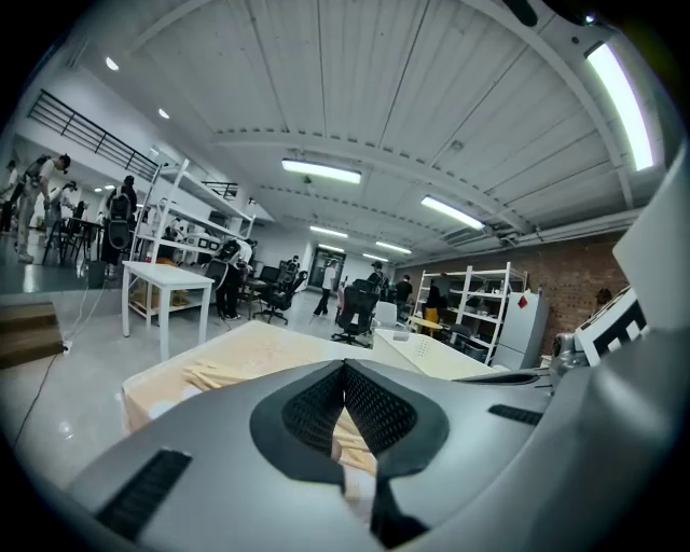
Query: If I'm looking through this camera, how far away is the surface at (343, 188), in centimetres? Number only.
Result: 317.4
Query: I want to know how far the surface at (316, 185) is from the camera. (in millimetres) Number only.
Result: 3321
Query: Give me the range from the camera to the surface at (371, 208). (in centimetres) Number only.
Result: 381.6
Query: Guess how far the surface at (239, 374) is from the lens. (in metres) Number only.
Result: 0.303
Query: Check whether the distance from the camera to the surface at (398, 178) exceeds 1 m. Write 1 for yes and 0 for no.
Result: 1
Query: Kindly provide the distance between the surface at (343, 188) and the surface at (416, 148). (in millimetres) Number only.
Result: 1779
